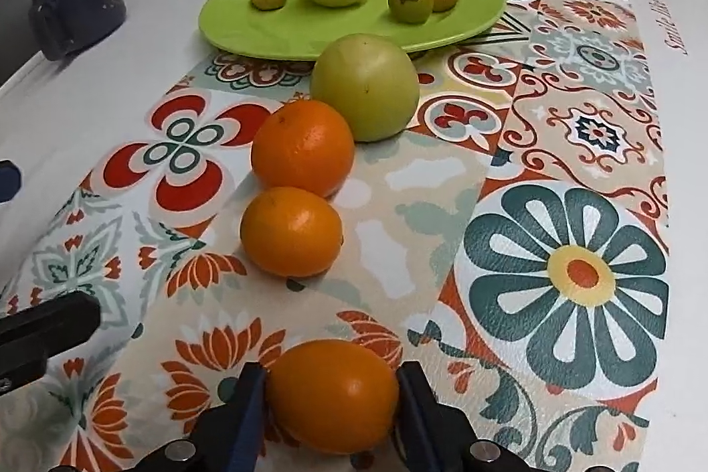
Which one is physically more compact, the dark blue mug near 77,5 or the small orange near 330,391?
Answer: small orange
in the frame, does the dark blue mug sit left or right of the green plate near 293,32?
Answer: left
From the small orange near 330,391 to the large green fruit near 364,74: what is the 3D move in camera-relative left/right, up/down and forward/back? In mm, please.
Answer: 14 right; 110 up; 54 forward
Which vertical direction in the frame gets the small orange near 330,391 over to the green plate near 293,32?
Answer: up
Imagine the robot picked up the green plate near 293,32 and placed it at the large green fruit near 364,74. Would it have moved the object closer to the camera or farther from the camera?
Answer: closer
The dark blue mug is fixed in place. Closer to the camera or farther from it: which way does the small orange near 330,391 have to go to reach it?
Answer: farther
